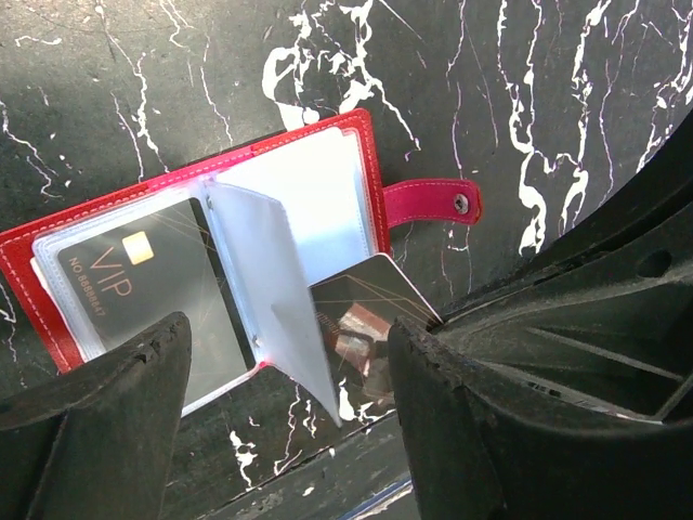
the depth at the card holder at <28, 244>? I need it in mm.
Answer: 152 mm
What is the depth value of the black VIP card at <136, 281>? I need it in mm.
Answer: 166 mm
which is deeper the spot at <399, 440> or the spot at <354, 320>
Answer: the spot at <399, 440>
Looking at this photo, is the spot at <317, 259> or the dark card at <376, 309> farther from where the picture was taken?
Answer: the spot at <317, 259>
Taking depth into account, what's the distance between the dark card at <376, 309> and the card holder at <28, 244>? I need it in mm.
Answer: 127 mm
